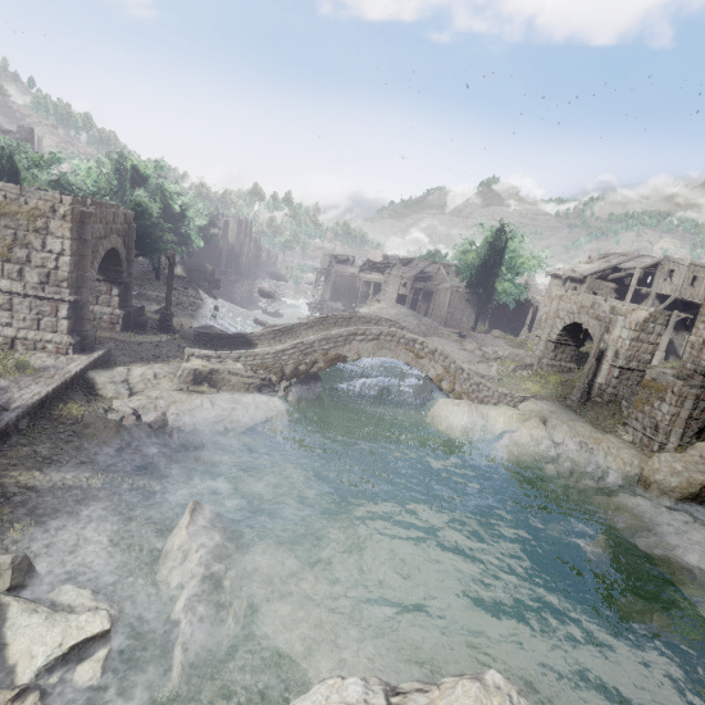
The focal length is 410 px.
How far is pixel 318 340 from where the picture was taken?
2115cm

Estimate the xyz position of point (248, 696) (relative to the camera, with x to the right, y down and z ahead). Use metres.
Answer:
(-1.94, 6.44, 7.84)

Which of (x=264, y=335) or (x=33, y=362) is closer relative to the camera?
(x=33, y=362)

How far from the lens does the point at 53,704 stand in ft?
20.1

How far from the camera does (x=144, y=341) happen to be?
72.1ft

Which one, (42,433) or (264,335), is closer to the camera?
(42,433)

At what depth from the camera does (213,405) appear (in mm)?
17362

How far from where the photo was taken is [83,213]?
53.2ft

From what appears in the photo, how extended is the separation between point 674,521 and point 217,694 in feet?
52.0

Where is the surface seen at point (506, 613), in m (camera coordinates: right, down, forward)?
(4.21, 7.08, 11.07)

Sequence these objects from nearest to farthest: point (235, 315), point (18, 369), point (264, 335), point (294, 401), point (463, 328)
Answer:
point (18, 369) < point (294, 401) < point (264, 335) < point (235, 315) < point (463, 328)

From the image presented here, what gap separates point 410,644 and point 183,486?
307 inches

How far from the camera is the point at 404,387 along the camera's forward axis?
2829 cm

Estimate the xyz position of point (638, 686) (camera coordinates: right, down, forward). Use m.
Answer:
(6.68, 7.77, 9.39)

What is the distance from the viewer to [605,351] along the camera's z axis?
25.3m

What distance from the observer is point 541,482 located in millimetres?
17823

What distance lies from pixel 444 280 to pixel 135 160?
38951 mm

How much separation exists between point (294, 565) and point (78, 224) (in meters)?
14.9

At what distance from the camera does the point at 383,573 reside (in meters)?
11.8

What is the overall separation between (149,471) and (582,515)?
15.6 meters

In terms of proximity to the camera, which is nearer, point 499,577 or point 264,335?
point 499,577

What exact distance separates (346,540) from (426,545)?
2.63 metres

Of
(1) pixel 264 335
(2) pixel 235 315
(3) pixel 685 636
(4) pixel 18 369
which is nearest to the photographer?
(3) pixel 685 636
